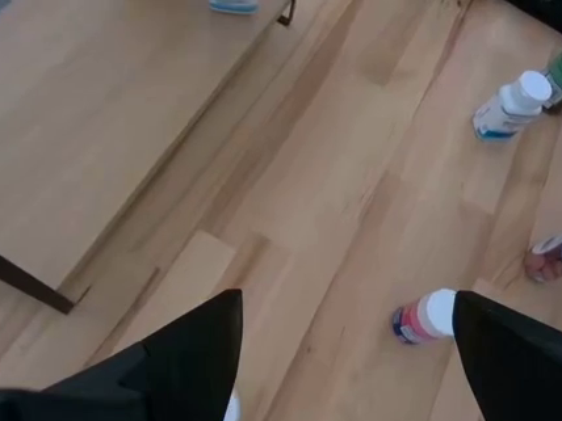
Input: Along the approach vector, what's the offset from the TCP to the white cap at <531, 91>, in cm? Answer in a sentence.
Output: The forward offset of the white cap at <531, 91> from the gripper's fingertips along the gripper's pointing direction is 38.5 centimetres.
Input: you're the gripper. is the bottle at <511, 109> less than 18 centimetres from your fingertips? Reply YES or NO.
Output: NO
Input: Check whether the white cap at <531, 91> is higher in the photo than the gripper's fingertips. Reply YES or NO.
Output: YES.
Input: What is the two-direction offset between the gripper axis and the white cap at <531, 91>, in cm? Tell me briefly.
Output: Go 21.9 centimetres right and 5.1 centimetres up.
